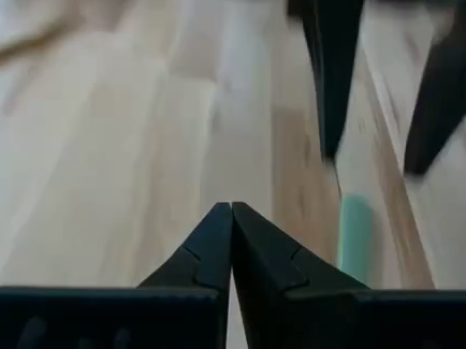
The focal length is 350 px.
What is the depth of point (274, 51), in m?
0.31
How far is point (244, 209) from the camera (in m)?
0.10
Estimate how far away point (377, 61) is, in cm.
31.3
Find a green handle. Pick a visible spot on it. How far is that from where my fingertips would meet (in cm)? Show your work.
Where the fingertips would meet: pixel (234, 219), depth ≈ 11.0 cm
Green handle: pixel (355, 235), depth ≈ 20.0 cm
Forward = object depth - fingertip depth = 20.0 - 11.0 = 9.0 cm
Right of the fingertips ≈ 7.9 cm
Down from the fingertips ≈ 2.5 cm
Total distance = √(forward² + right² + down²) = √(9.0² + 7.9² + 2.5²) = 12.2 cm
